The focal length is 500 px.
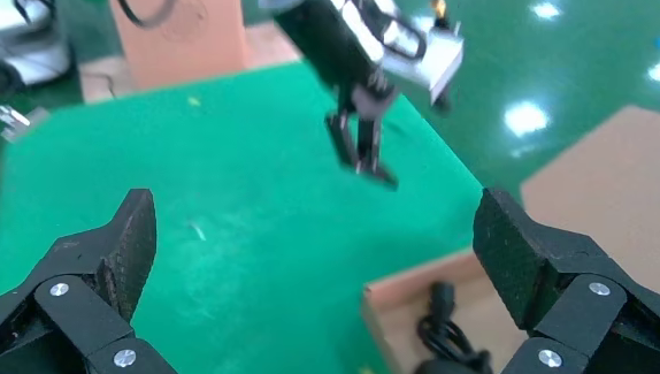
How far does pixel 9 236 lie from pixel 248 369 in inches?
13.18

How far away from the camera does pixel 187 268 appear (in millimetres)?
548

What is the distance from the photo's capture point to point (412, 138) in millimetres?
756

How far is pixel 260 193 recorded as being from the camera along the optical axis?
64.3 centimetres

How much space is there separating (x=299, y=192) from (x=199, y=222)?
0.14 m

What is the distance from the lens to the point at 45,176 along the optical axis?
24.86 inches

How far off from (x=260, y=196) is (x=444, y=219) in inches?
9.19

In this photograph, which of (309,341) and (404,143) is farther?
(404,143)

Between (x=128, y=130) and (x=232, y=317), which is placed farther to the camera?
(x=128, y=130)

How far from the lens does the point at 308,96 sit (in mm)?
817

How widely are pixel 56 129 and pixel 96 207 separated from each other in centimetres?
18.6

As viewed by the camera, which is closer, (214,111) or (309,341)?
(309,341)

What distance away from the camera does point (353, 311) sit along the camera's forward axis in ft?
1.75

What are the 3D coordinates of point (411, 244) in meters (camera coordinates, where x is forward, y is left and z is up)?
(0.608, -0.095, -0.068)

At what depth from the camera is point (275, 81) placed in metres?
0.84

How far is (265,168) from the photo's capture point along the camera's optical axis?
681 millimetres

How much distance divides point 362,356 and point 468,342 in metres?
0.10

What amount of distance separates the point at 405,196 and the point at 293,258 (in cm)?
18.1

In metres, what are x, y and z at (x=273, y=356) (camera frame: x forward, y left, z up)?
(0.483, 0.056, -0.163)

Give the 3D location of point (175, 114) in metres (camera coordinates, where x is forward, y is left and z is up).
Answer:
(0.749, 0.237, 0.111)

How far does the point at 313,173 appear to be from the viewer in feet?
2.24
